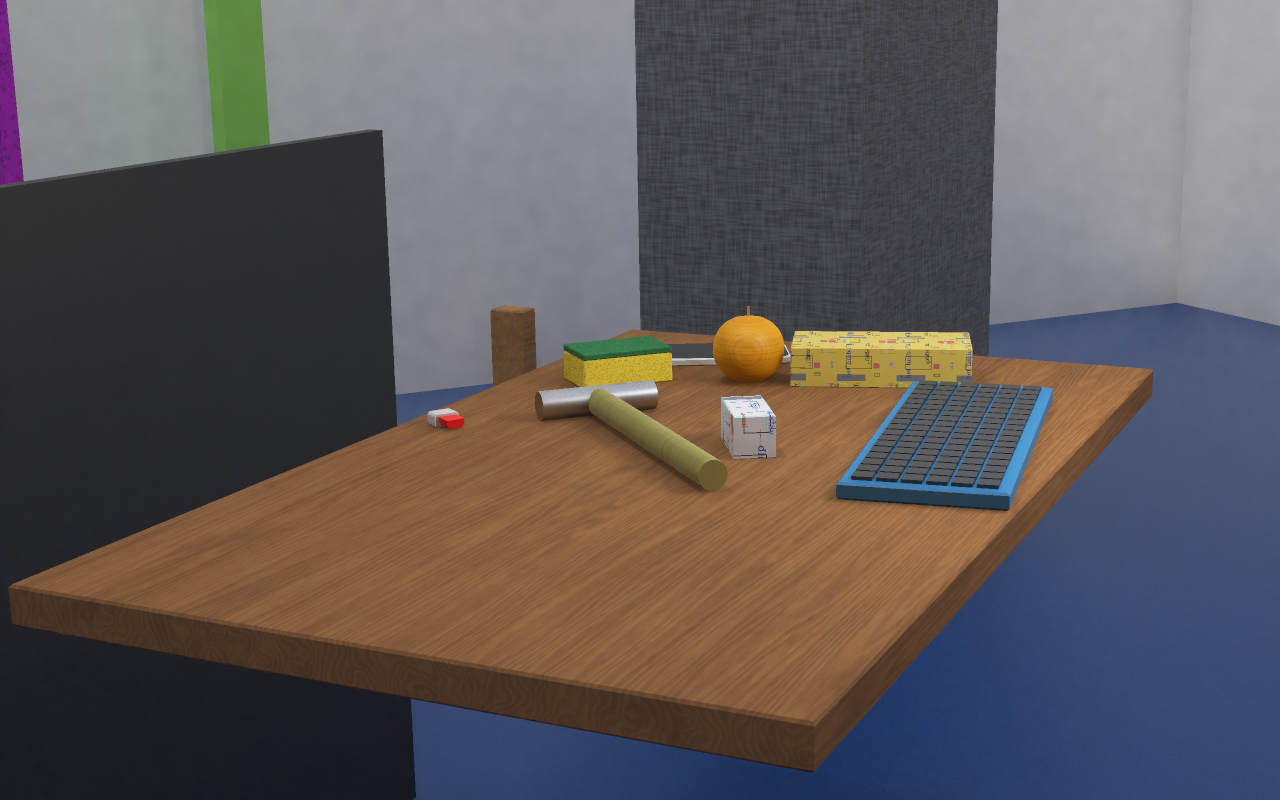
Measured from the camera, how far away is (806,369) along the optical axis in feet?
5.754

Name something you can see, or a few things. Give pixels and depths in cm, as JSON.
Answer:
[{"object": "box", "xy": [748, 427], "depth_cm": 149.8}, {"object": "keyboard", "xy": [950, 446], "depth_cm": 146.7}]

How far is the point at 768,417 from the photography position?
4.914 feet

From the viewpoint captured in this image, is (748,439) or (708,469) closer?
(708,469)

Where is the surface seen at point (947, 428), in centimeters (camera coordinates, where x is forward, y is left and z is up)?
(152.4, -25.7, -2.4)

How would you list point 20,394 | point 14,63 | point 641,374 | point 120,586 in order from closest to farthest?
1. point 120,586
2. point 20,394
3. point 641,374
4. point 14,63

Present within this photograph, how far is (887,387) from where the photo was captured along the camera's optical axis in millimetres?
1747

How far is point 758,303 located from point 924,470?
74.53 inches

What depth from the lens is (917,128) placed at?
340.2 centimetres

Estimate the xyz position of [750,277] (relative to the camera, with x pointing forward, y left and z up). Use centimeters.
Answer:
(327.4, -19.9, 22.0)

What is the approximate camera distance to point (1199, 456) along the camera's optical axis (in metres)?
3.896

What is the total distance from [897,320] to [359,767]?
1.544 meters

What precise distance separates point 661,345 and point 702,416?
158mm

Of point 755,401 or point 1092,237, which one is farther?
point 1092,237

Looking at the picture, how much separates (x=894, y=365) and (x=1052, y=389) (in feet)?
0.502

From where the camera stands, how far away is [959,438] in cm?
149.2

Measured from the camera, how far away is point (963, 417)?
1560mm

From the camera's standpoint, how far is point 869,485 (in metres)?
1.376
